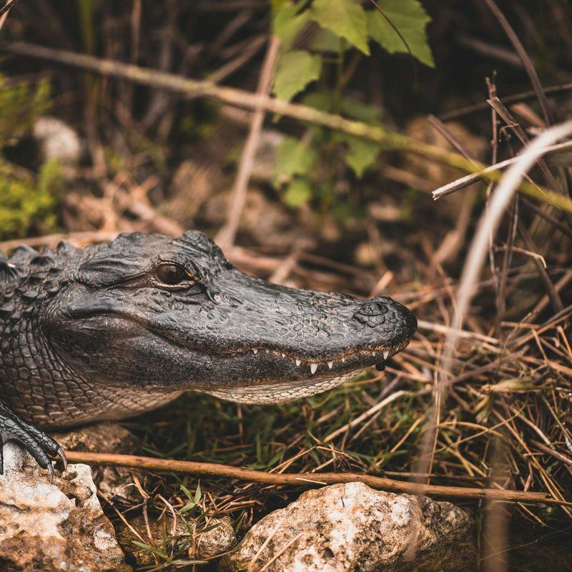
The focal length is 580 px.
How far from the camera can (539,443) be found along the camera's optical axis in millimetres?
2527

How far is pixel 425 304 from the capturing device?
144 inches

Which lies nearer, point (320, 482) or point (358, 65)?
point (320, 482)

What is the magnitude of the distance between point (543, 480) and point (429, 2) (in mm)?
3490

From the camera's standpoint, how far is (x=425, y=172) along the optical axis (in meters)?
4.72

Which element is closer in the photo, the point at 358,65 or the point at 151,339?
the point at 151,339

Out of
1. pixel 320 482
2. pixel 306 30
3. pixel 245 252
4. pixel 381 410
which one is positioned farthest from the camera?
pixel 245 252

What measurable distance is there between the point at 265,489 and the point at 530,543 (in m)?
1.06

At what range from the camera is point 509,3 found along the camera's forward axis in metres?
4.45

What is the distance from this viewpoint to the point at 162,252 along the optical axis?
2539mm

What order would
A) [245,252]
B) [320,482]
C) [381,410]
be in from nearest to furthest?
[320,482]
[381,410]
[245,252]

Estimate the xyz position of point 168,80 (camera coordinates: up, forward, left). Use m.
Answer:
(1.66, 4.66, 0.95)

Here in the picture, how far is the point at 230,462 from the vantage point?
8.51ft

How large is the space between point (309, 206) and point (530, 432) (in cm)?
255

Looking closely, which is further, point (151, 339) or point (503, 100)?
point (503, 100)

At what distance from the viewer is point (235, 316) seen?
242 centimetres

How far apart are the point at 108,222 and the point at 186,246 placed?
188 centimetres

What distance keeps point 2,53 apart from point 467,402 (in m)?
4.49

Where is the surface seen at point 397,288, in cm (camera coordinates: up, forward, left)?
(-2, 401, -77)

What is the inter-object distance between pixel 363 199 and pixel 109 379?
2880mm

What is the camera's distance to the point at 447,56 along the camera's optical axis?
4738 mm

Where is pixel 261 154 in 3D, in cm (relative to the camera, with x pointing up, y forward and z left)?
(108, 475, 20)

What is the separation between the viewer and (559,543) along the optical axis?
226cm
